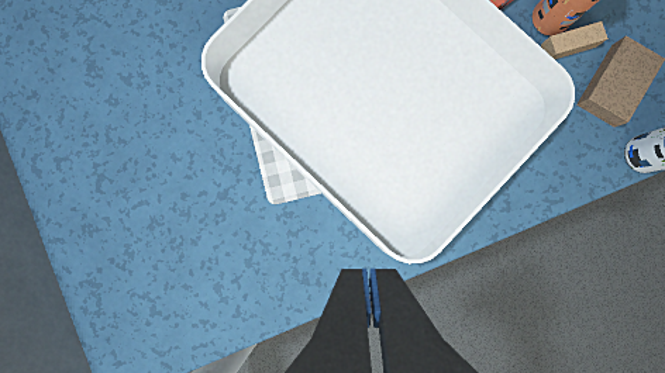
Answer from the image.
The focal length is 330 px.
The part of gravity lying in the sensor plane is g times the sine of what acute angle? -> about 7°
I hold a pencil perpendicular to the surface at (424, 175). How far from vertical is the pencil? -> about 0°
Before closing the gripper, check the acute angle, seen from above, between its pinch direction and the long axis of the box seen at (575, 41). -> about 17°
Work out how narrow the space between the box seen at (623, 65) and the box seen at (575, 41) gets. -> about 18 millimetres
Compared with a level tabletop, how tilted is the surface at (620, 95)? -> about 0°
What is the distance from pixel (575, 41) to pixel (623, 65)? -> about 71 millimetres
